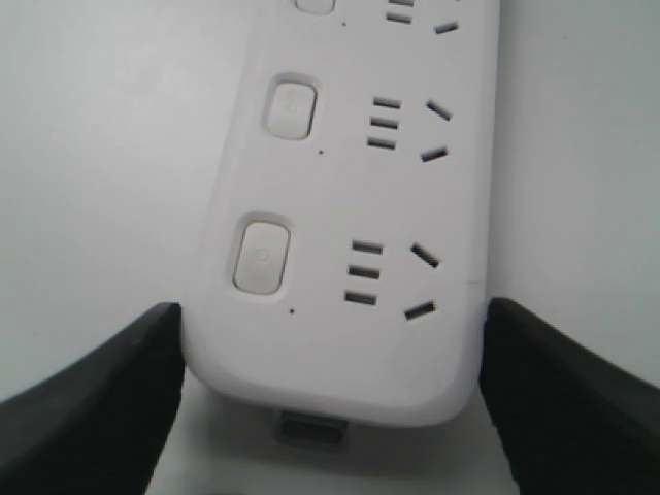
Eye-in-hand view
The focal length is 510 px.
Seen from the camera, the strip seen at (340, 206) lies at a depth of 4.8 inches.
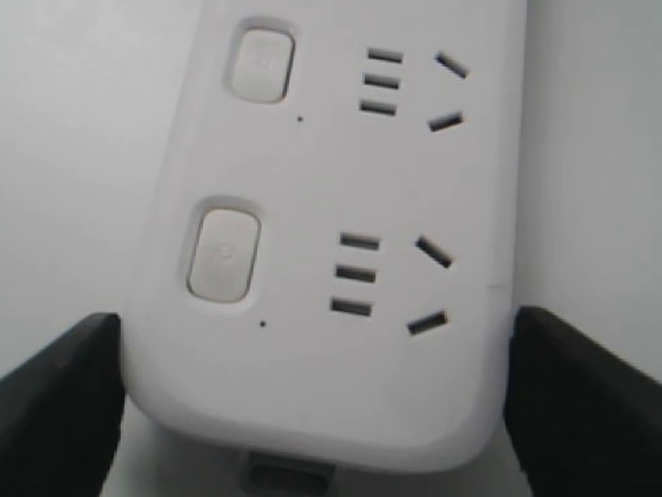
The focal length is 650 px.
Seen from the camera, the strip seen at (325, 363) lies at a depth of 4.5 inches.
